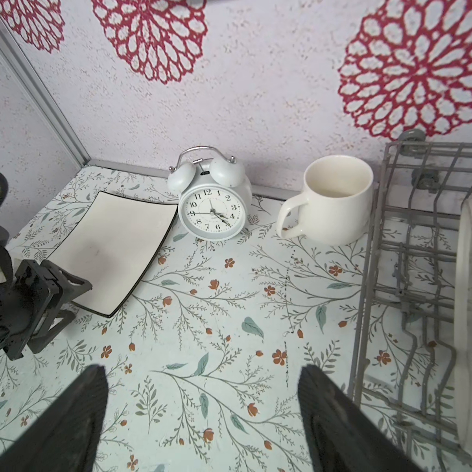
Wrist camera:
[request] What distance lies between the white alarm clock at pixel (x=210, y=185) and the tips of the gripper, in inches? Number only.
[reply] 11.0
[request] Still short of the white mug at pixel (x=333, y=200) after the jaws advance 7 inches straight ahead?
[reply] yes
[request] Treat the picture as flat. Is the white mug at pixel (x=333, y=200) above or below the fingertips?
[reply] above
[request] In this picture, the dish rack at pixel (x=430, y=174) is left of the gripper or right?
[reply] right
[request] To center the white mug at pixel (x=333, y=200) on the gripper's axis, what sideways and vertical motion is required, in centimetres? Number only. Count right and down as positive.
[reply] (15.4, 2.3)
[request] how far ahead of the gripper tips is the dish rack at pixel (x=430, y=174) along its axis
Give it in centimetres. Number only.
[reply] 29.1
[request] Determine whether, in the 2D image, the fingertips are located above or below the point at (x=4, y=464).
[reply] above
